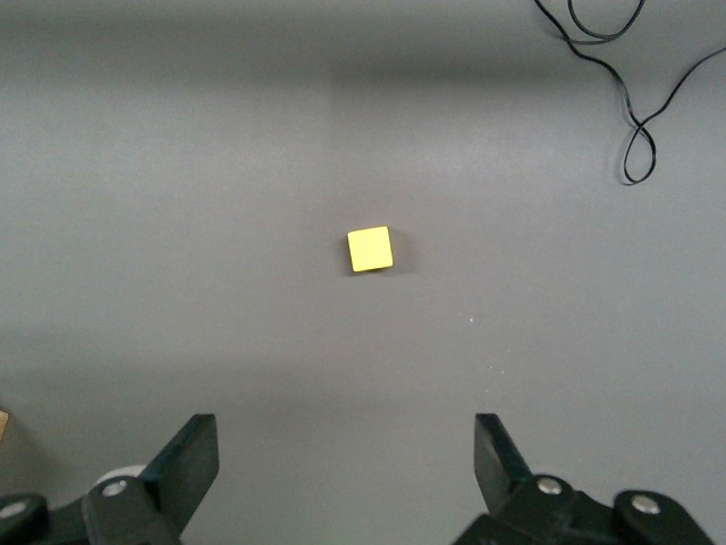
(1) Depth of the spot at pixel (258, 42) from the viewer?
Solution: 0.579 metres
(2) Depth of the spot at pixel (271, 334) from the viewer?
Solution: 0.621 metres
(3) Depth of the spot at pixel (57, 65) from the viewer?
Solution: 0.598 metres
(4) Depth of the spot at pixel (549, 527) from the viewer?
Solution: 0.091 metres
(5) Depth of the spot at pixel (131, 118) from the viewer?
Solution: 0.600 metres
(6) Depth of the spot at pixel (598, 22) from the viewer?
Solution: 0.552 metres
